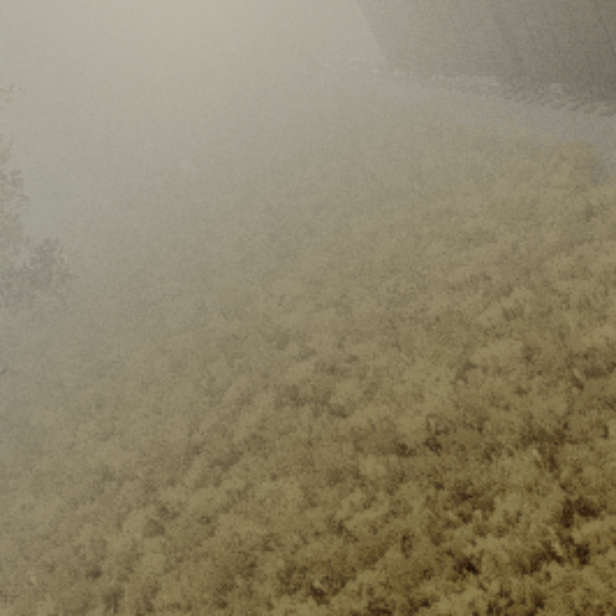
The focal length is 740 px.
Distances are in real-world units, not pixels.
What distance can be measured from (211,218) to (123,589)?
2353cm

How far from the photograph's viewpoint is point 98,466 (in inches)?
598

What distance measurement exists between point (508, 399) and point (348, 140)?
26.3 meters

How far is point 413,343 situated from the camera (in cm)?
1299

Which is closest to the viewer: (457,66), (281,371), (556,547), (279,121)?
(556,547)

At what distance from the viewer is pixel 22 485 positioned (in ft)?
53.2

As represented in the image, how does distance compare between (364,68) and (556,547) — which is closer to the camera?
(556,547)

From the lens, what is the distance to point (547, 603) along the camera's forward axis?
22.9 ft

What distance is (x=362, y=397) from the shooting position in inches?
495

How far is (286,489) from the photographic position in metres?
11.3

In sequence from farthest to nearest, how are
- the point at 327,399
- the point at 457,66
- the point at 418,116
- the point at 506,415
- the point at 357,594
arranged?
1. the point at 418,116
2. the point at 457,66
3. the point at 327,399
4. the point at 506,415
5. the point at 357,594

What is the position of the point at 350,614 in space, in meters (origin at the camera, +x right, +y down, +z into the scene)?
(0.52, 3.38, 8.30)

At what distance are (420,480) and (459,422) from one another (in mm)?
1139

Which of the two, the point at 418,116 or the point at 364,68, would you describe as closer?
the point at 418,116

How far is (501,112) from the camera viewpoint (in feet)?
78.1

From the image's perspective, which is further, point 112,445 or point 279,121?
point 279,121

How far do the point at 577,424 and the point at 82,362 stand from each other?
17702 millimetres

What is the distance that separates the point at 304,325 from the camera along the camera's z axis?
1605 centimetres

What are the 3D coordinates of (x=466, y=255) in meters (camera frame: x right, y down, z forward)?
(3.45, -1.13, 15.47)

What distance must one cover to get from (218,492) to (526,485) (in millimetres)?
5337

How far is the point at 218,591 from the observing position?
10.2 metres

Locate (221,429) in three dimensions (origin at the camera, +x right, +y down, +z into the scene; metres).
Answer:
(-1.45, 2.15, 13.66)
